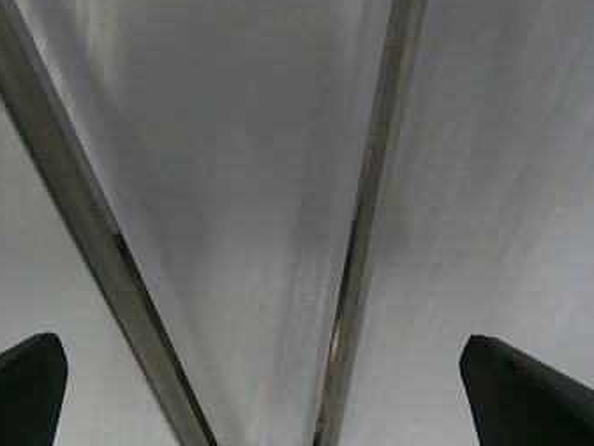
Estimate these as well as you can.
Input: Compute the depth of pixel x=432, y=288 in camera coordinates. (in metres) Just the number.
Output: 0.172
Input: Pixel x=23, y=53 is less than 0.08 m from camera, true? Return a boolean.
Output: false
